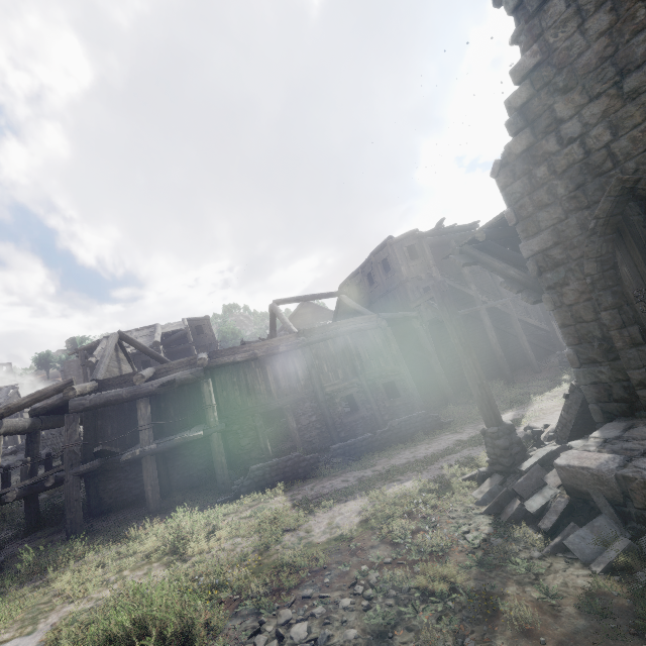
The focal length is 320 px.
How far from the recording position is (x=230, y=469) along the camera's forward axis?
13031 mm

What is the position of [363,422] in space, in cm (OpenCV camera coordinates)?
(203, 493, 1602)

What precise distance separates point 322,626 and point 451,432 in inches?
346

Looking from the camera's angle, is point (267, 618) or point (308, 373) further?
point (308, 373)

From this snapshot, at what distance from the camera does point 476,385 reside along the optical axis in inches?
293

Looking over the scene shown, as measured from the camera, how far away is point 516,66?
6.54 m

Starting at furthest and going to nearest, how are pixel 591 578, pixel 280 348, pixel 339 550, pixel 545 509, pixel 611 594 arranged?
1. pixel 280 348
2. pixel 339 550
3. pixel 545 509
4. pixel 591 578
5. pixel 611 594

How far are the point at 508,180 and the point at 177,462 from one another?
49.5ft

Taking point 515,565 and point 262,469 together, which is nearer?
point 515,565

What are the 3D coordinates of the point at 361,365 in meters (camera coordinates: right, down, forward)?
(2.02, 2.23, 16.83)

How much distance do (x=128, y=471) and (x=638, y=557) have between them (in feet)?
49.3

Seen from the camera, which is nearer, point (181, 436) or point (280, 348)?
point (181, 436)

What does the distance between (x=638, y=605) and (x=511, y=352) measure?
72.3 ft

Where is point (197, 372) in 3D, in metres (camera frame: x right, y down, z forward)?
(-4.88, 1.94, 12.53)

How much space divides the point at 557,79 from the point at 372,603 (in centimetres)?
935

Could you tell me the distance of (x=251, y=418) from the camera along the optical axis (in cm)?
1474

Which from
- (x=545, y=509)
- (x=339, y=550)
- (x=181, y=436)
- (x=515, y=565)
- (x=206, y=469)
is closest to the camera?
(x=515, y=565)

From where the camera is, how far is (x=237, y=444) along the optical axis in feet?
47.0

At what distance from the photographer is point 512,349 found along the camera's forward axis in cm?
2323

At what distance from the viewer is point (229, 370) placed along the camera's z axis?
1509cm

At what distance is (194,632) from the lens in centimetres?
448

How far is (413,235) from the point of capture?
20.7 metres

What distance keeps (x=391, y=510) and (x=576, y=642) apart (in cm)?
381
